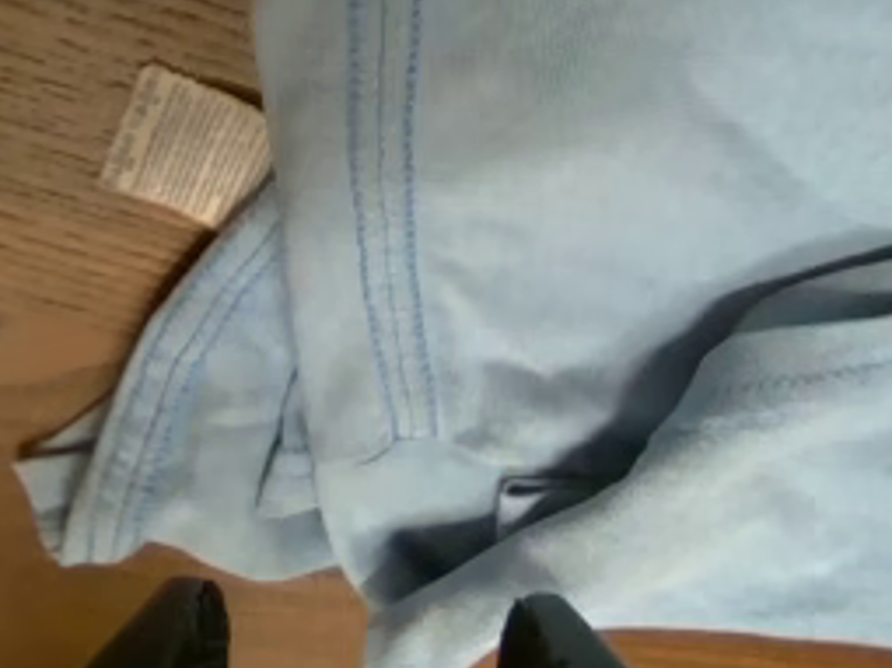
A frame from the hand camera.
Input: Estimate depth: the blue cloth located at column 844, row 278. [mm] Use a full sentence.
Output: The blue cloth located at column 844, row 278 lies at roughly 197 millimeters from the camera.
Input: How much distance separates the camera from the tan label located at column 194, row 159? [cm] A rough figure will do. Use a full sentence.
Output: The tan label located at column 194, row 159 sits 20 centimeters from the camera.
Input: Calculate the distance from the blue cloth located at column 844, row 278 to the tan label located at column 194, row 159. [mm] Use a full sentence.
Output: Measured point to point, the blue cloth located at column 844, row 278 and the tan label located at column 194, row 159 are 115 millimeters apart.
